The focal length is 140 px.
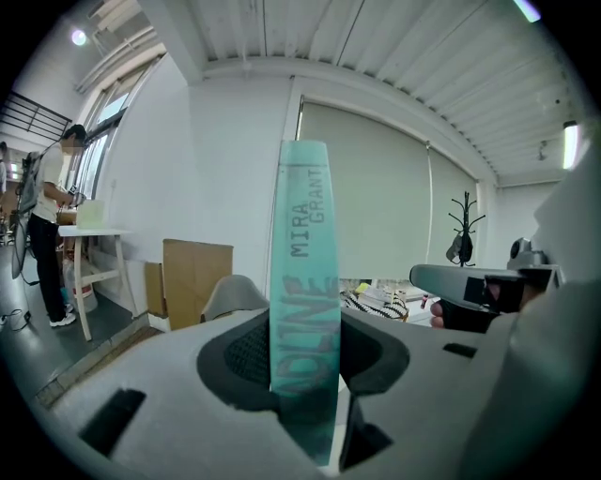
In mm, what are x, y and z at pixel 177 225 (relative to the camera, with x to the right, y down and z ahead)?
(-1034, -122, 959)

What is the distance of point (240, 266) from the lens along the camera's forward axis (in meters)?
1.04

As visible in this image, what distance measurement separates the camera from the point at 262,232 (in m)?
1.04

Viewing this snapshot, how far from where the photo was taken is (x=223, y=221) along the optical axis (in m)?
1.01

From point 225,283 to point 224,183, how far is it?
2.536 feet

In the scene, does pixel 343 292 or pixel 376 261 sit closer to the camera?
pixel 343 292

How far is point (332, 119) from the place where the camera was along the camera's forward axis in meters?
1.23

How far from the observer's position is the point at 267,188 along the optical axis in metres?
1.03

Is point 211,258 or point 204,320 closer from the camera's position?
point 204,320

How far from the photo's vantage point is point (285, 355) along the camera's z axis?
63mm

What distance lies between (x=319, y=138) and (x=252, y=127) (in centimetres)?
65.6

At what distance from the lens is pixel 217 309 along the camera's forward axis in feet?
2.83

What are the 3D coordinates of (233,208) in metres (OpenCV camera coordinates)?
(-0.515, -0.241, 1.008)

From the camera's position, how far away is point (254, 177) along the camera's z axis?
1.01m

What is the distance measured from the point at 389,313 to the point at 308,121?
5.956ft

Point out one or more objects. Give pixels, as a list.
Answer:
- person [47, 226]

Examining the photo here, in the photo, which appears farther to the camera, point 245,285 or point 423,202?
point 423,202

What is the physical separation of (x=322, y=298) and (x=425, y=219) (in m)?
2.08
